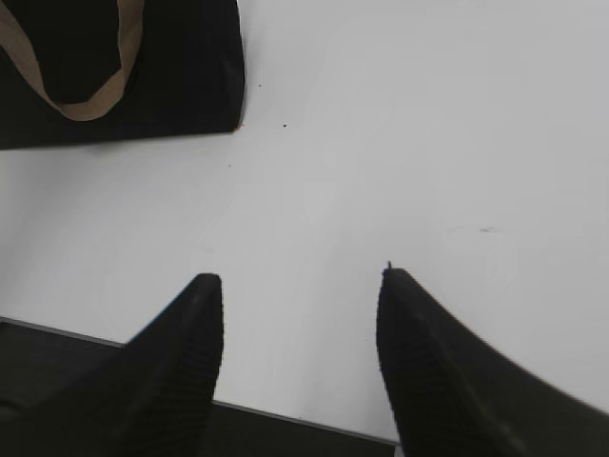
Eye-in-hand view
Query: As seen by the hand camera, should the hand move up or down to line up on the bag near [96, 70]?
Result: up
Query: Exercise: find the lateral displacement from the fingertips to the bag near [96, 70]. (in m) Digits only. Count right as positive.
Result: -0.177
Query: Distance from the jaw tips to the bag near [96, 70] along the approach axis, in m? Digits only.
Result: 0.341
